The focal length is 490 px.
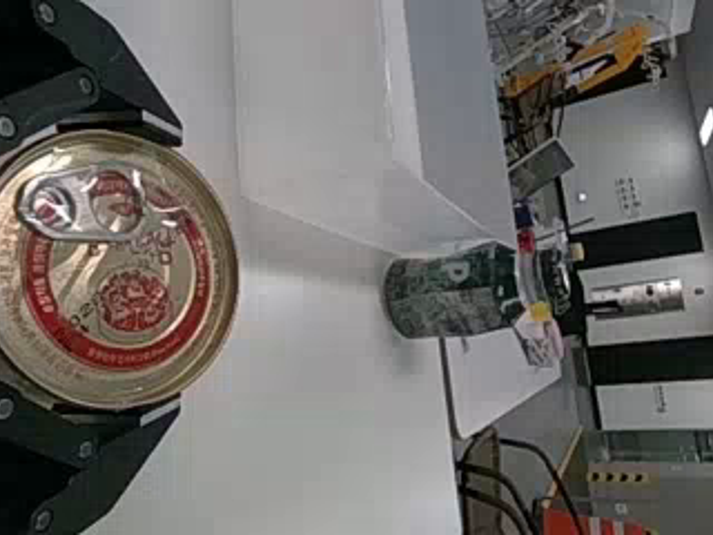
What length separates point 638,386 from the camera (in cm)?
619.0

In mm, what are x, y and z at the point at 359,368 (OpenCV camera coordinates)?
(3, 68, 327)

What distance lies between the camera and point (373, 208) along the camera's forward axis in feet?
0.90

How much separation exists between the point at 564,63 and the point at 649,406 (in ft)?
15.07

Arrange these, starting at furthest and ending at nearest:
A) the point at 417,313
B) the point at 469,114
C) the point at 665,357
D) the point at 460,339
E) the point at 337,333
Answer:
the point at 665,357, the point at 460,339, the point at 469,114, the point at 417,313, the point at 337,333

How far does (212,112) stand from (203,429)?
0.15 metres

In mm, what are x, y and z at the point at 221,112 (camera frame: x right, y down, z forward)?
(-69, -80, 252)

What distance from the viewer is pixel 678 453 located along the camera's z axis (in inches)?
230.47

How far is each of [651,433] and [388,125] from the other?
7341 millimetres

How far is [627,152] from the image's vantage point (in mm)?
6732

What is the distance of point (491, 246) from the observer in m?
0.35

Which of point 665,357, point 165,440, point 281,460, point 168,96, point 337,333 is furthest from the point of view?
point 665,357

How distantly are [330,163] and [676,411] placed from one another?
728.7 centimetres

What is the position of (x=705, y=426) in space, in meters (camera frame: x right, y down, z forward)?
(4.377, 2.005, 5.742)

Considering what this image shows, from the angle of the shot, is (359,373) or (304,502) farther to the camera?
(359,373)

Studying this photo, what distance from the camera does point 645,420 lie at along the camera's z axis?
609.5 cm

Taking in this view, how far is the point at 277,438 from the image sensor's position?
0.25 metres

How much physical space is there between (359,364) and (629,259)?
7.35 metres

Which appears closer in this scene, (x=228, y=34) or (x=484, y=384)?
(x=228, y=34)

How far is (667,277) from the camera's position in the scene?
628.9 cm

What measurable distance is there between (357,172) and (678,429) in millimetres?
7329

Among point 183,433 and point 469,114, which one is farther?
point 469,114

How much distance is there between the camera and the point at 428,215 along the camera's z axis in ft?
0.95
